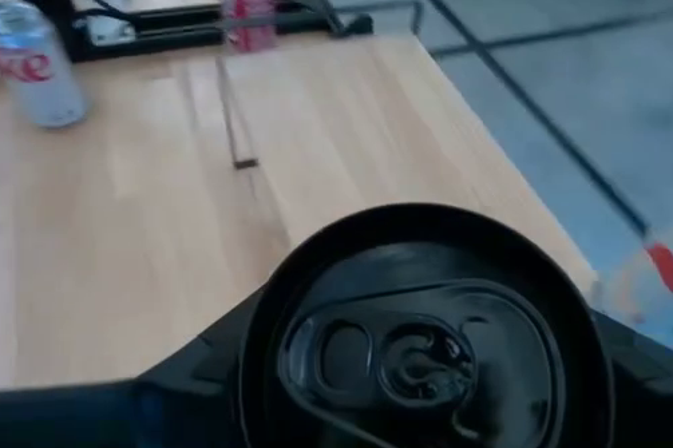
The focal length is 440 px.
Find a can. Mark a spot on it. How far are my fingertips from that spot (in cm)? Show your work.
Where the fingertips would meet: at (395, 307), depth ≈ 10.9 cm
Can: at (16, 36), depth ≈ 42.0 cm
Forward = object depth - fingertip depth = 42.0 - 10.9 = 31.1 cm
Right of the fingertips ≈ -33.8 cm
Down from the fingertips ≈ -21.0 cm
Straight-line distance = sqrt(forward^2 + right^2 + down^2) = sqrt(31.1^2 + (-33.8)^2 + (-21.0)^2) = 50.5 cm
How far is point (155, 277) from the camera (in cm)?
42.3
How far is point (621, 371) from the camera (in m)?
0.067
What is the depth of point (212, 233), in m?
0.457
